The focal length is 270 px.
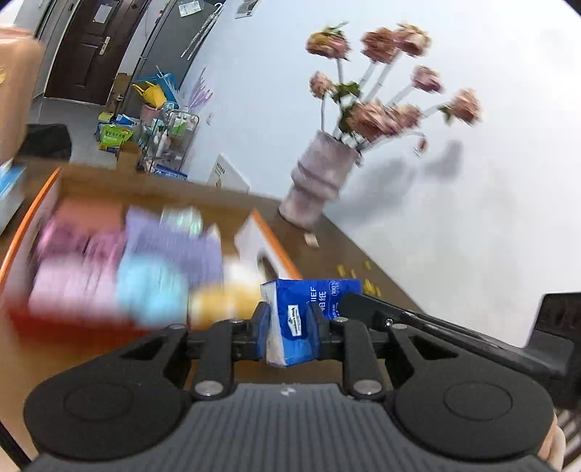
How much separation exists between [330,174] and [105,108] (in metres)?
4.197

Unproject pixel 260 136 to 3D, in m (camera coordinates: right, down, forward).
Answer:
(-0.145, -0.523, 1.264)

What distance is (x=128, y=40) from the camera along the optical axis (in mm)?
2732

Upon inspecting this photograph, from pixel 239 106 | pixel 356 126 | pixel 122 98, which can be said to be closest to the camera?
pixel 356 126

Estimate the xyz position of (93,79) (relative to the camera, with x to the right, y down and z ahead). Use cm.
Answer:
(-306.4, -254.4, 280.5)

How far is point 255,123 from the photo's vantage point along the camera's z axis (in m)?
1.313

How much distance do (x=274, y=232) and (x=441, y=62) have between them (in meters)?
0.735

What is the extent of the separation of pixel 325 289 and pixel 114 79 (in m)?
4.761

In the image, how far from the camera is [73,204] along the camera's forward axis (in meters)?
0.280

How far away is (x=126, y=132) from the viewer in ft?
6.999

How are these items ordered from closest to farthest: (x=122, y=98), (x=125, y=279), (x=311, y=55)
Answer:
1. (x=125, y=279)
2. (x=311, y=55)
3. (x=122, y=98)

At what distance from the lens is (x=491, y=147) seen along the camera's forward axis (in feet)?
1.729

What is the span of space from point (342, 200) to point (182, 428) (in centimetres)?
88.2

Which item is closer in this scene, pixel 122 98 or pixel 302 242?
pixel 302 242

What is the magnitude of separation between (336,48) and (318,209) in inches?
16.48

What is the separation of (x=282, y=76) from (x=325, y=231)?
0.914m

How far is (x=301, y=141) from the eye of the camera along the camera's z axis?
106.0 cm

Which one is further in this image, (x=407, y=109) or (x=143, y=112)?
(x=143, y=112)

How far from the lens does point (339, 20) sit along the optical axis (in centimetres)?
91.3

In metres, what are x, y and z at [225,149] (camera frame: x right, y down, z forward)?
(-0.379, -0.549, 1.507)

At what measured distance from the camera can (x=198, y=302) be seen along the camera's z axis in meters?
0.263

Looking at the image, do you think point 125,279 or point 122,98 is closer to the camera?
point 125,279

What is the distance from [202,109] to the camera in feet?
6.025
